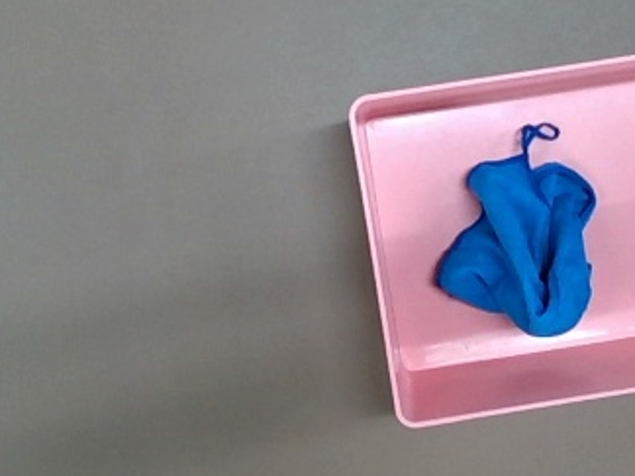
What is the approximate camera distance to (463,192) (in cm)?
61.9

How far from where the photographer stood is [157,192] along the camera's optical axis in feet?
2.082

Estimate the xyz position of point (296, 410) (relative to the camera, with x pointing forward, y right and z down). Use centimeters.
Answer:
(65.3, -1.7, 14.8)

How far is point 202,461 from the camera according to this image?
2.178 feet

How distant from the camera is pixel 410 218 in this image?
0.624m

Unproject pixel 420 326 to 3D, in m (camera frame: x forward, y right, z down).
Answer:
(0.636, 0.087, 0.074)

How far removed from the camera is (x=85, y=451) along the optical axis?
0.669m

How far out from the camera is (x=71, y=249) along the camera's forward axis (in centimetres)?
64.5

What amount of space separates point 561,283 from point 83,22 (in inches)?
16.87

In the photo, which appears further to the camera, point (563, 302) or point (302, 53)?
point (302, 53)

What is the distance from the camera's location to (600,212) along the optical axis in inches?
24.16

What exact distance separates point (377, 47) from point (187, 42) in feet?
0.500

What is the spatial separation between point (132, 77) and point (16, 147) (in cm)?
11.2

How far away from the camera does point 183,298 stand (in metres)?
0.645

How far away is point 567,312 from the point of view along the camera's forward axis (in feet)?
1.840

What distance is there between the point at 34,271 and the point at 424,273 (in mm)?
326

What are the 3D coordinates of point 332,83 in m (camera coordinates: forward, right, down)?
(0.614, 0.013, -0.125)

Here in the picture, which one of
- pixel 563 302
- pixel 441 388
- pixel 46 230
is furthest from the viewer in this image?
pixel 46 230

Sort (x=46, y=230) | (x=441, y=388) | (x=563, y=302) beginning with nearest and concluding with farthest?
(x=563, y=302) < (x=441, y=388) < (x=46, y=230)

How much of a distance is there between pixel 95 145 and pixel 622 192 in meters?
0.434

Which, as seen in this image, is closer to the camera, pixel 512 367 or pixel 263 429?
pixel 512 367

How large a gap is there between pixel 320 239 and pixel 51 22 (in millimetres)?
277
